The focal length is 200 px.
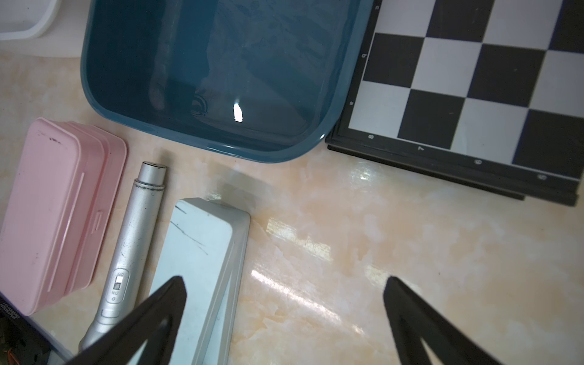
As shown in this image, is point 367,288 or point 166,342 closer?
point 166,342

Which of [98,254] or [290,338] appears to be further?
[98,254]

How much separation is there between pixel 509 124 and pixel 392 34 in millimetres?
99

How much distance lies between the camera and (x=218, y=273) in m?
0.176

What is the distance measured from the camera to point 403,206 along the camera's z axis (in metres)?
0.184

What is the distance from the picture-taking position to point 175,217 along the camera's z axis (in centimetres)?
18.9

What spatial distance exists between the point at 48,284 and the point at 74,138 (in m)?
0.158

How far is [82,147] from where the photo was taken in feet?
0.715

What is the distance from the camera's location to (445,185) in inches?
6.92

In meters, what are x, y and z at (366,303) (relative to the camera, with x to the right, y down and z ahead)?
(0.077, 0.112, 0.191)

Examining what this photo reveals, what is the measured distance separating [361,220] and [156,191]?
0.225m

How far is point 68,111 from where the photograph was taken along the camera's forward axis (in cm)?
30.1

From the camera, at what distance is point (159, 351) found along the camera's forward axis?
0.080 m

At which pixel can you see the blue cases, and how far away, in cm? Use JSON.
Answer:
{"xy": [195, 253], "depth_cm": 18.3}

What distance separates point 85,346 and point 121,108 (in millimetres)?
243

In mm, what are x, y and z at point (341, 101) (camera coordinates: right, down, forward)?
(36, -44, 130)

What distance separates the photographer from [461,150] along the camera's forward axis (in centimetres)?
14.3

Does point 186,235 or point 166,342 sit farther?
point 186,235
